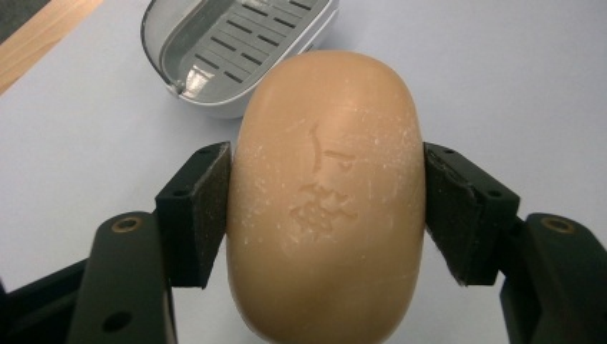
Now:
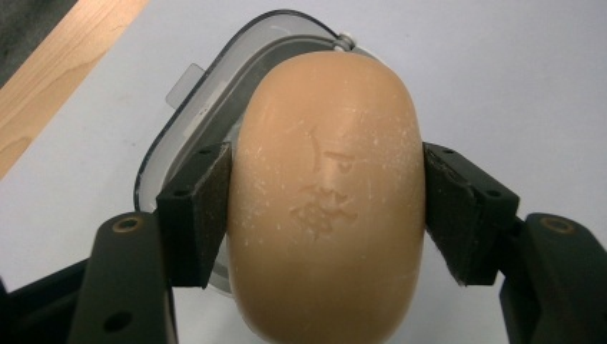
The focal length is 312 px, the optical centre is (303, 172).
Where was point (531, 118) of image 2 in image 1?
[458, 37]
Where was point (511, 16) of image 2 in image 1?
out of view
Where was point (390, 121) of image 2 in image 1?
moved
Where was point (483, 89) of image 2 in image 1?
[421, 15]
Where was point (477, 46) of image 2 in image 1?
out of view
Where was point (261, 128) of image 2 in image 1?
moved
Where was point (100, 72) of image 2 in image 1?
out of view
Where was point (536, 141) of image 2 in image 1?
[460, 54]
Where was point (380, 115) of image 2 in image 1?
moved
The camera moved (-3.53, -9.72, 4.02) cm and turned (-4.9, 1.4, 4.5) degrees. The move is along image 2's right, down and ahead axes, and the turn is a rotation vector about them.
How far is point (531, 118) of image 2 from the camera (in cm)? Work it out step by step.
In image 1: (458, 37)
Lens distortion: small
Without the rotation = (458, 37) rotated by (4.9, -1.4, -4.5) degrees = (443, -6)
Parallax in y = -6 - 118 = -124 px
Pixels from centre = -6 - 172 = -178 px
Depth = (focal length * move down - pixels from centre * move ahead) / parallax = (312 * (-9.72) - (-178) * 4.02) / (-124) = (-3032.64 - (-715.56)) / (-124) = -2317.08 / (-124) = 18.7 cm
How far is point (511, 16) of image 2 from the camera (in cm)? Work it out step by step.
In image 1: out of view, so can't triangulate
Depth by eye: about 19.4 cm
